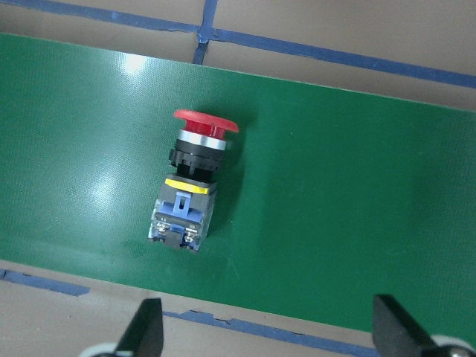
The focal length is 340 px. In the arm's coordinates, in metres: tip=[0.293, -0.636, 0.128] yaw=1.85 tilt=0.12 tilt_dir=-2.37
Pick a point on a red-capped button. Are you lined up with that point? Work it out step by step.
Red-capped button: pixel (201, 123)
Where the gripper would land: (264, 271)
Offset right in the image ≈ -0.035 m
Offset up in the image ≈ 0.091 m
Image right, in the arm's axes = (cos(yaw), sin(yaw)) = (cos(1.85), sin(1.85)) = (-0.276, 0.961)
Image up, in the arm's axes = (-sin(yaw), cos(yaw)) = (-0.961, -0.276)
Move = offset right × image right + offset up × image up = -0.035 × (-0.276, 0.961) + 0.091 × (-0.961, -0.276) = (-0.078, -0.059) m
New position = tip + move = (0.293, -0.636) + (-0.078, -0.059) = (0.215, -0.695) m
Distance to move = √((-0.078)² + (-0.059)²) = 0.098 m
Lined up (within 0.02 m)? 0.098 ≥ 0.02, so no
